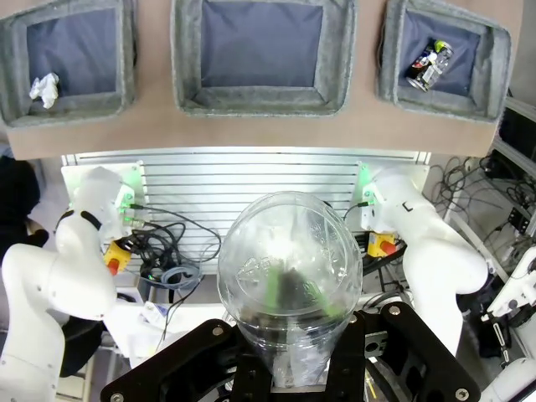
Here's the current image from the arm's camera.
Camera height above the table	55 cm
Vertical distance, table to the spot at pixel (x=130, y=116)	0 cm
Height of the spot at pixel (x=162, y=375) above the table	51 cm
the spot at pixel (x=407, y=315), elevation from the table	50 cm
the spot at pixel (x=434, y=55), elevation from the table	3 cm
